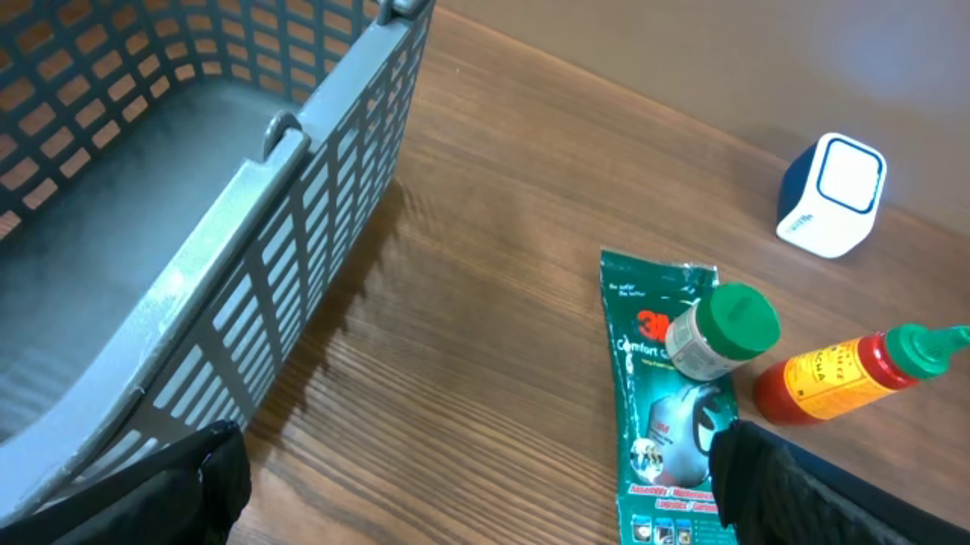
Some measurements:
The lateral correction needed for the packet is to the right.
Measured along the approach axis, the fingertips are short of the bottle @ (834,379) by 0.257 m.
The packet is at a depth of 0.449 m.
